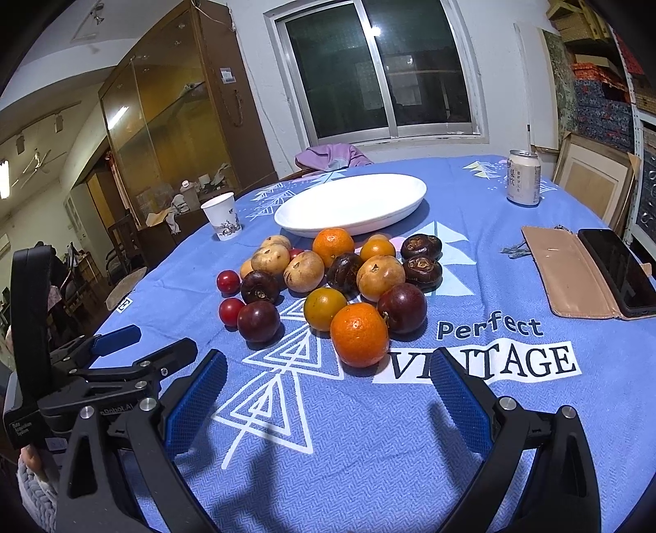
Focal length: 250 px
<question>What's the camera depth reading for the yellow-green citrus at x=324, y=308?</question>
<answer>approx. 20.4 cm</answer>
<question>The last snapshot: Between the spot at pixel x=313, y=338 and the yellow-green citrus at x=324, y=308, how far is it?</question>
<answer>approx. 3.4 cm</answer>
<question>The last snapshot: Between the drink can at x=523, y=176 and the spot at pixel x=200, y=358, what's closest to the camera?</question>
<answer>the spot at pixel x=200, y=358</answer>
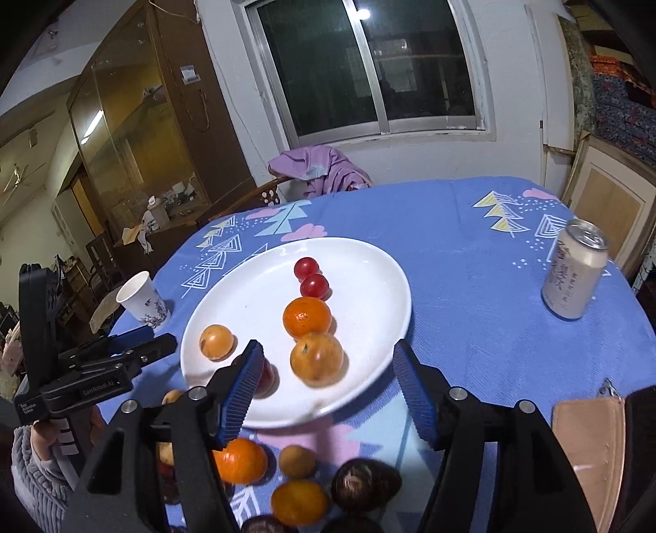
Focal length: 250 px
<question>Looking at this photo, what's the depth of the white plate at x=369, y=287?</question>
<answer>approx. 27.8 cm</answer>
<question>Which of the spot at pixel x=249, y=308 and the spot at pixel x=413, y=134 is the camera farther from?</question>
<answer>the spot at pixel x=413, y=134</answer>
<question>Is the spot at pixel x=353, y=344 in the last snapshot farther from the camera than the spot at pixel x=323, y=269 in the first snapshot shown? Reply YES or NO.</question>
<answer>NO</answer>
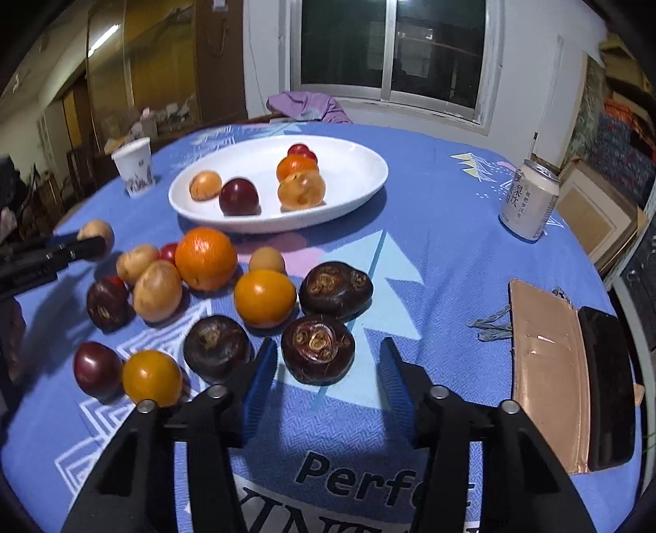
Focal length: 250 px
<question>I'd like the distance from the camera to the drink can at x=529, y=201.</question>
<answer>approx. 21.0 cm</answer>
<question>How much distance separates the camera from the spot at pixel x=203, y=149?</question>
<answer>approx. 44.3 cm</answer>
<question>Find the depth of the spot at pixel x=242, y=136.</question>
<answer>approx. 48.1 cm</answer>
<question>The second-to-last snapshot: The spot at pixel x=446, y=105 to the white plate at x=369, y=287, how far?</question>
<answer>approx. 128.5 cm</answer>
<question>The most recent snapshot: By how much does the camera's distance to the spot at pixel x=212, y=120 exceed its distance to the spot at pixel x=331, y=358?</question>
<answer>approx. 87.5 cm</answer>
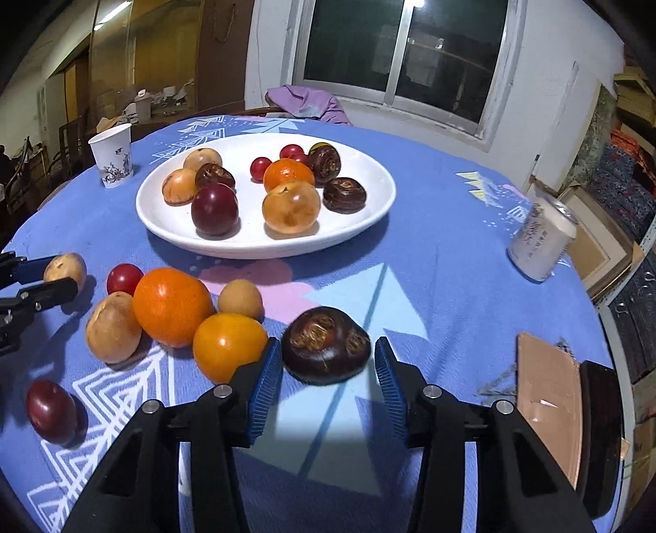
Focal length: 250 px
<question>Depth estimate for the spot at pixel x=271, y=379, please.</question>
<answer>approx. 10.0 cm</answer>
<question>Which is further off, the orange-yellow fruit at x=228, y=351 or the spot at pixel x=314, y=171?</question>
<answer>the spot at pixel x=314, y=171</answer>
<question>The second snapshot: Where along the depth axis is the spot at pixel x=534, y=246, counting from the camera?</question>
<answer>approx. 26.3 cm</answer>
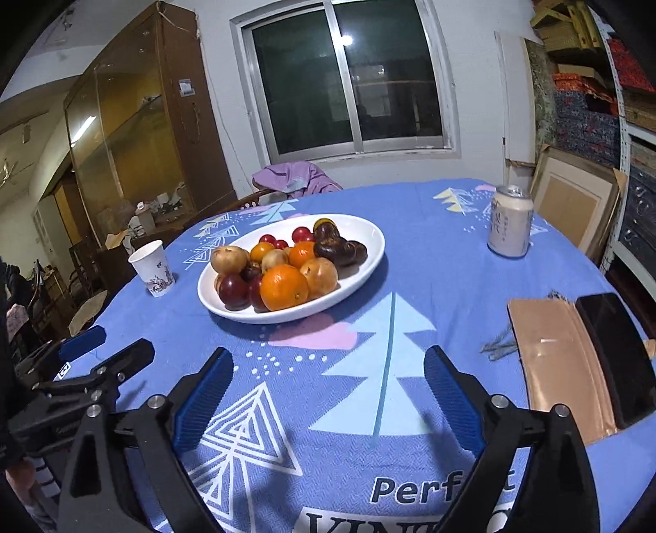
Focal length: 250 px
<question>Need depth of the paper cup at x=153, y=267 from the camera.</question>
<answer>approx. 35.0 cm</answer>
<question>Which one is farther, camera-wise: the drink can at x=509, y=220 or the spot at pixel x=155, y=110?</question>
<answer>the spot at pixel x=155, y=110</answer>
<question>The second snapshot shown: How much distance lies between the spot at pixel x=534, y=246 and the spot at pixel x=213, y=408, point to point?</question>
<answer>approx. 38.5 cm</answer>
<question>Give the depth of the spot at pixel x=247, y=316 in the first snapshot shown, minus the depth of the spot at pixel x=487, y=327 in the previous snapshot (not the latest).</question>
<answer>4.3 cm</answer>
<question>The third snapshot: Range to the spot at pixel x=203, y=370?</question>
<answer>approx. 11.9 cm</answer>
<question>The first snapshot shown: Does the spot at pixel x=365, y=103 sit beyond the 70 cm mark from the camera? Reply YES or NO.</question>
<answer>YES</answer>
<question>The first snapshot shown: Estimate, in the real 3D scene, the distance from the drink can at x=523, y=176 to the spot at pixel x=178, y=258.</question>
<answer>approx. 65.9 cm</answer>
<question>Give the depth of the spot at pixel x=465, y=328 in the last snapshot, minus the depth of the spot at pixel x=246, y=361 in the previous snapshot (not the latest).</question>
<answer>10.8 cm</answer>
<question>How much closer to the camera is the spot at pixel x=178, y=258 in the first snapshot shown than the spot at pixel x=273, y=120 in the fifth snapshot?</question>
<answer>88.7 cm</answer>
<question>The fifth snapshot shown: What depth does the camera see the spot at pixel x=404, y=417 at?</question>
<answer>approx. 15.8 cm</answer>
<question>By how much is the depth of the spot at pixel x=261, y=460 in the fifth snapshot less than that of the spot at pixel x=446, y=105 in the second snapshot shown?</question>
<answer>83.6 cm</answer>
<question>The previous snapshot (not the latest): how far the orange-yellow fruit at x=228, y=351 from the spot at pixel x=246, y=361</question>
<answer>approx. 0.9 cm</answer>
